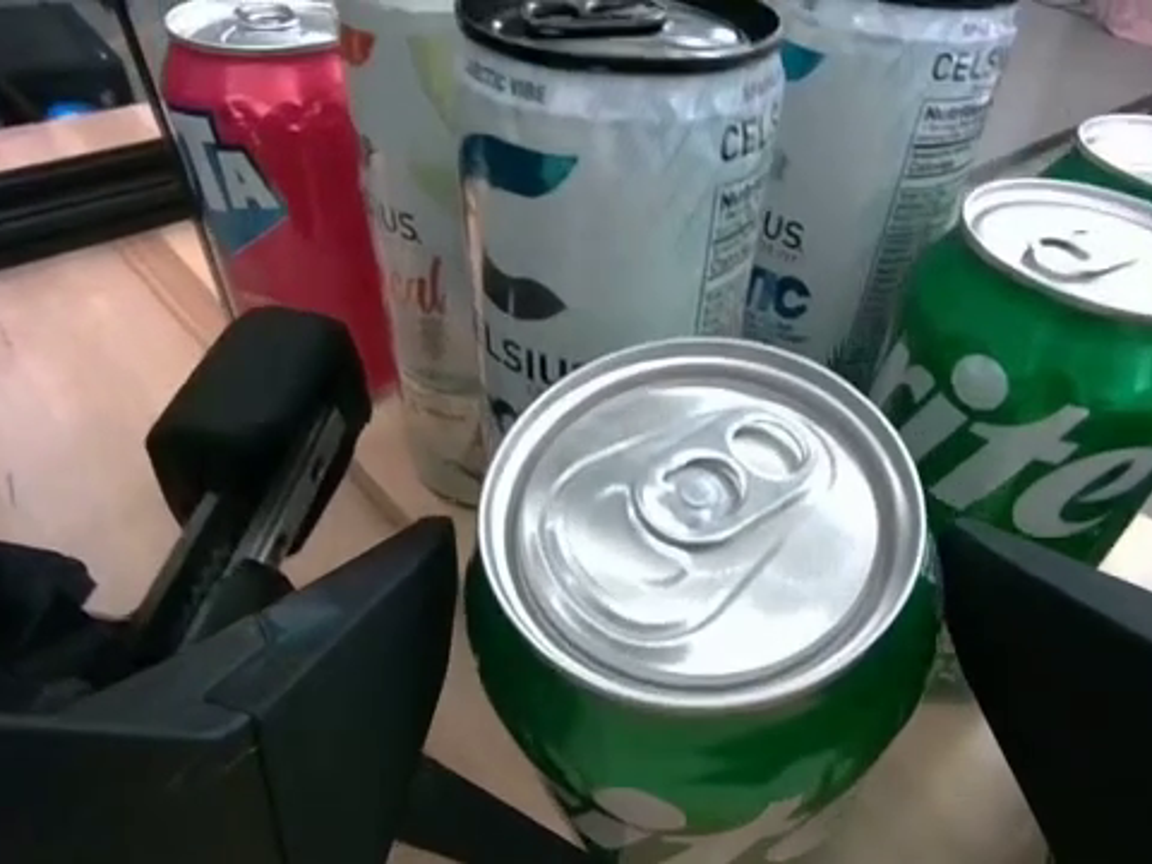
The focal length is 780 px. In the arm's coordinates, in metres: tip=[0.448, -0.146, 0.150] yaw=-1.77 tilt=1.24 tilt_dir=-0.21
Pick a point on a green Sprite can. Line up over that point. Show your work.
Green Sprite can: at (704, 596)
Going straight down, the gripper lands at: (718, 560)
Gap right in the picture ≈ -0.003 m
Gap up in the picture ≈ -0.018 m
Picture right, in the arm's axes = (cos(yaw), sin(yaw)) = (cos(-1.77), sin(-1.77)) = (-0.198, -0.980)
Picture up, in the arm's axes = (-sin(yaw), cos(yaw)) = (0.980, -0.198)
Move = gap right × picture right + gap up × picture up = -0.003 × (-0.198, -0.980) + (-0.018) × (0.980, -0.198) = (-0.017, 0.007) m
Target = tip + move = (0.448, -0.146) + (-0.017, 0.007) = (0.431, -0.139) m
Length of the move = √((-0.017)² + 0.007²) = 0.018 m
Lined up before the move (within 0.02 m)? 0.018 < 0.02, so yes
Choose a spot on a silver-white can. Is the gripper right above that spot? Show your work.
Silver-white can: at (625, 87)
Going straight down, the gripper lands at: (718, 560)
Gap right in the picture ≈ -0.014 m
Gap up in the picture ≈ 0.044 m
Picture right, in the arm's axes = (cos(yaw), sin(yaw)) = (cos(-1.77), sin(-1.77)) = (-0.198, -0.980)
Picture up, in the arm's axes = (-sin(yaw), cos(yaw)) = (0.980, -0.198)
Move = gap right × picture right + gap up × picture up = -0.014 × (-0.198, -0.980) + 0.044 × (0.980, -0.198) = (0.046, 0.005) m
Target = tip + move = (0.448, -0.146) + (0.046, 0.005) = (0.494, -0.141) m
Length of the move = √(0.046² + 0.005²) = 0.046 m
Lined up (within 0.02 m)? 0.046 ≥ 0.02, so no
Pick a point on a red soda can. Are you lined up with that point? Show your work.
Red soda can: at (255, 97)
Going straight down, the gripper lands at: (718, 560)
Gap right in the picture ≈ -0.113 m
Gap up in the picture ≈ 0.140 m
Picture right, in the arm's axes = (cos(yaw), sin(yaw)) = (cos(-1.77), sin(-1.77)) = (-0.198, -0.980)
Picture up, in the arm's axes = (-sin(yaw), cos(yaw)) = (0.980, -0.198)
Move = gap right × picture right + gap up × picture up = -0.113 × (-0.198, -0.980) + 0.140 × (0.980, -0.198) = (0.160, 0.083) m
Target = tip + move = (0.448, -0.146) + (0.160, 0.083) = (0.608, -0.063) m
Length of the move = √(0.160² + 0.083²) = 0.180 m
Lined up (within 0.02 m)? 0.180 ≥ 0.02, so no
